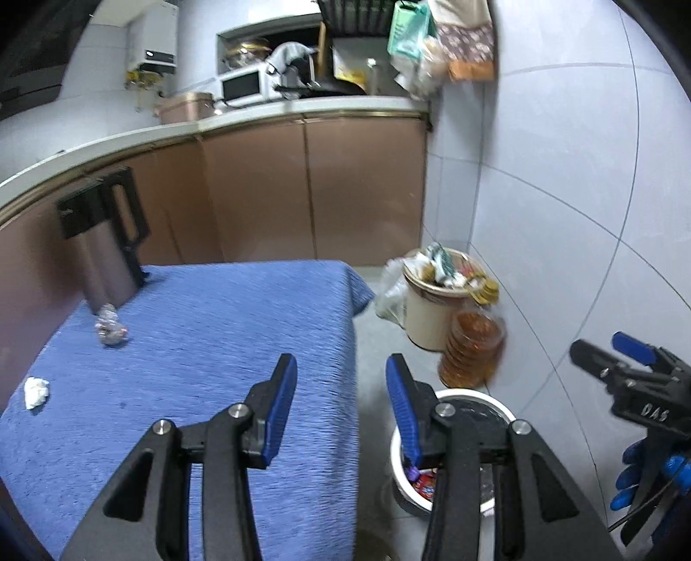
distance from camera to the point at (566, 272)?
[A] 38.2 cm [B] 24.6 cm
A
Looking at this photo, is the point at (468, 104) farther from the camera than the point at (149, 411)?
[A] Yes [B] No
A
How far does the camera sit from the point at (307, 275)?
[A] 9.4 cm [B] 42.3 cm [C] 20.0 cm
B
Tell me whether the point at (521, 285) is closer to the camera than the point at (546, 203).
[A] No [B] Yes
A
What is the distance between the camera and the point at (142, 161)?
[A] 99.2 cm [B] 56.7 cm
B
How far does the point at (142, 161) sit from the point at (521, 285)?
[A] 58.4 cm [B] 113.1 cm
B
